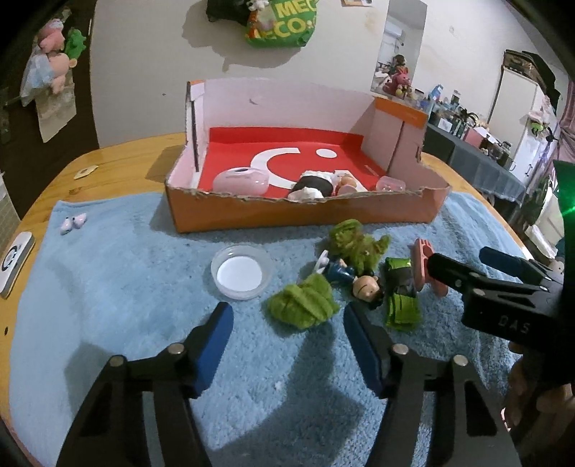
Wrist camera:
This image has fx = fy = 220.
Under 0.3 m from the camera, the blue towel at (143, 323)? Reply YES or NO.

YES

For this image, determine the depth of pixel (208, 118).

0.265 m

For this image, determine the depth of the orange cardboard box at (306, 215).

0.170 m

